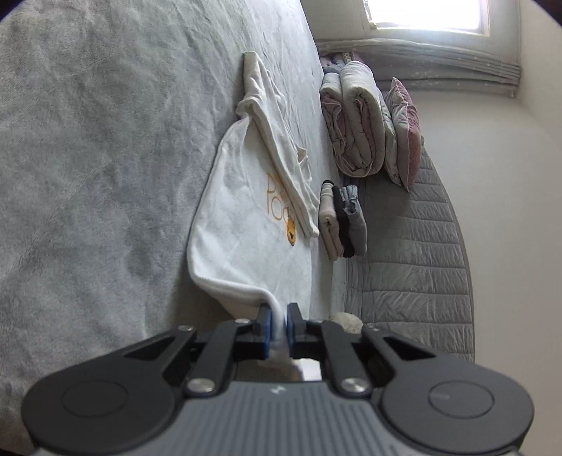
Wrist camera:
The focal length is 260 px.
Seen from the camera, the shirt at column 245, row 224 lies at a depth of 28 cm.
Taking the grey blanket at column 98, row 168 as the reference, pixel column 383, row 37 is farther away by 159 cm.
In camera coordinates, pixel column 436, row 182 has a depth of 136 cm.
